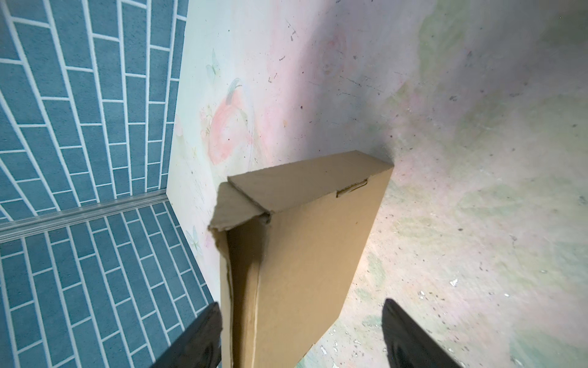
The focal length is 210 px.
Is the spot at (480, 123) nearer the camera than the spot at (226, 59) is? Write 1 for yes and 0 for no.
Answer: 1
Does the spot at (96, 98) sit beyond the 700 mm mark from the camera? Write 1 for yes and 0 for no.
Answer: 0
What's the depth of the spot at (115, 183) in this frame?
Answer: approximately 620 mm
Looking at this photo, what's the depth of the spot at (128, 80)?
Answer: approximately 429 mm
